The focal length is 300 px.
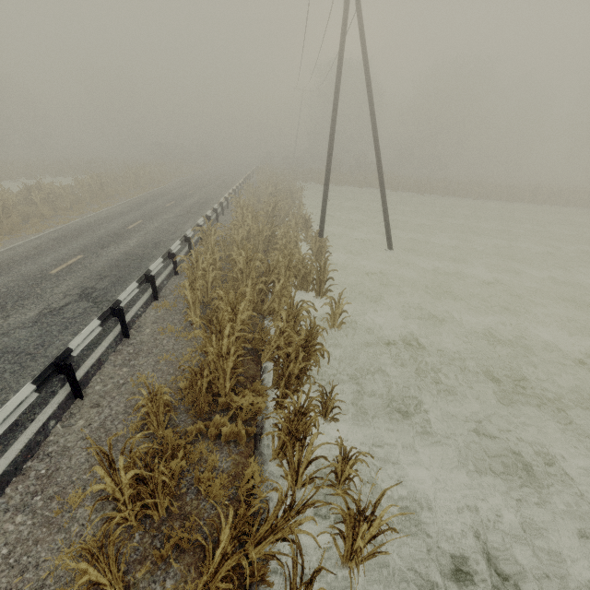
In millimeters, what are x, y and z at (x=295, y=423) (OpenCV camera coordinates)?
(8, 2105, 4828)

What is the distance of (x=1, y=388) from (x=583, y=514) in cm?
1064

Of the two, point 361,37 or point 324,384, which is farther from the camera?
point 361,37

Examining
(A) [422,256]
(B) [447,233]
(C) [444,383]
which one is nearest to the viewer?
(C) [444,383]

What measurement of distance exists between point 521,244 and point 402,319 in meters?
14.7

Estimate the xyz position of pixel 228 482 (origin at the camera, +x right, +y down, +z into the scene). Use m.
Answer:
(-1.03, 2.89, 4.54)

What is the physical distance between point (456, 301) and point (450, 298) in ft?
1.06

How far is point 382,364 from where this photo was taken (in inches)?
316

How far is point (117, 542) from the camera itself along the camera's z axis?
3812 millimetres

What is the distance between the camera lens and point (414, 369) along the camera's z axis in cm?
795

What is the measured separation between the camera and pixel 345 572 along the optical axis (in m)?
4.04

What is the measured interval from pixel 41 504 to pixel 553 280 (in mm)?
19154

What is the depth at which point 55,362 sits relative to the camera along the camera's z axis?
5344 mm

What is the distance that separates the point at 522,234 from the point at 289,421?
79.5ft

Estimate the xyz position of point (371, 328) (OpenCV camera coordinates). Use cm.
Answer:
(247, 109, 959)

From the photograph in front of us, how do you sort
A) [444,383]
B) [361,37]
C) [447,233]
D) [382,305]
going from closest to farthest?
[444,383] < [382,305] < [361,37] < [447,233]

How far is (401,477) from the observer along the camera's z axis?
208 inches

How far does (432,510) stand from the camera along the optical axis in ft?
15.9

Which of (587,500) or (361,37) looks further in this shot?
(361,37)

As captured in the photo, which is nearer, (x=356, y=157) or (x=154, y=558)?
(x=154, y=558)

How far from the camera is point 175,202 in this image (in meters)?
21.8
